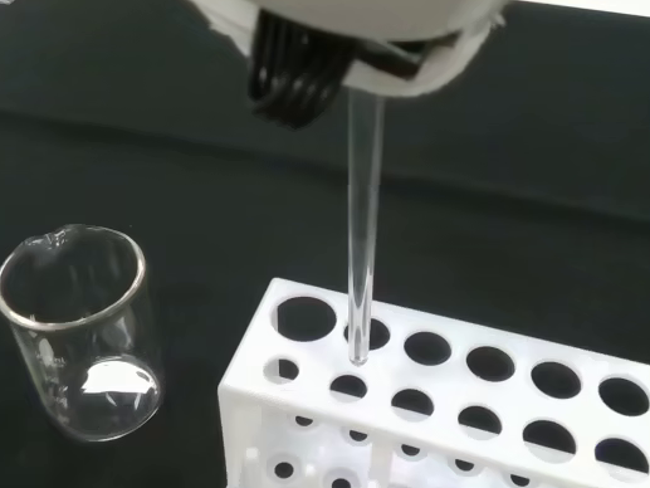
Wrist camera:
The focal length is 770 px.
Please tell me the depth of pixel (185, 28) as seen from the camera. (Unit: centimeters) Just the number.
75.7

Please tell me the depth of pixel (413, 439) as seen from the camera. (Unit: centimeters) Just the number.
33.1

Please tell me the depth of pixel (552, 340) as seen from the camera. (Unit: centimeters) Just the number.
47.4

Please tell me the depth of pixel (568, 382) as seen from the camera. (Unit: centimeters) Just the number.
40.9

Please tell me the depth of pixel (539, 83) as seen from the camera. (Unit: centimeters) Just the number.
69.3

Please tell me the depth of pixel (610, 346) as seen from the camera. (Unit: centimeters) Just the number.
47.1

